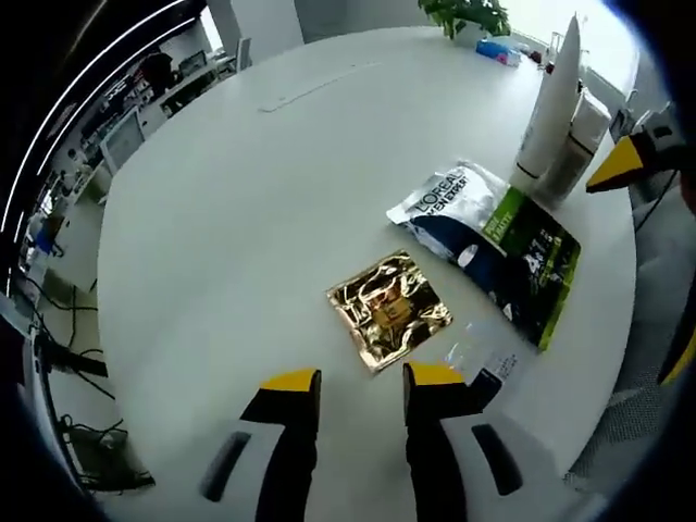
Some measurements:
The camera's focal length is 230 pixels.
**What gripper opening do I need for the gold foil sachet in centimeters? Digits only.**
6.3

